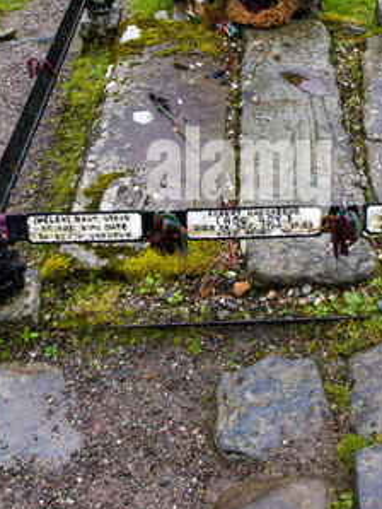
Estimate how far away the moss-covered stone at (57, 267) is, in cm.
419.1
